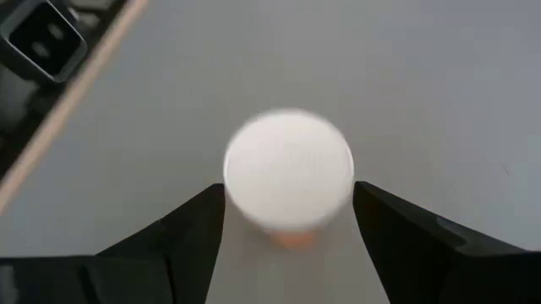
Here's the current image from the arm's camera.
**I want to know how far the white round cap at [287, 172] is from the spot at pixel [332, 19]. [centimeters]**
~18 cm

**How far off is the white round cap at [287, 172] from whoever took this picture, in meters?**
~0.11 m

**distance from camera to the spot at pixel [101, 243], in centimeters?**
~17 cm

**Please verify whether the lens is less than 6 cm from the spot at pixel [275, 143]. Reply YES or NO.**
NO

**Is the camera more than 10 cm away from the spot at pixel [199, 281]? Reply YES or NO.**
NO

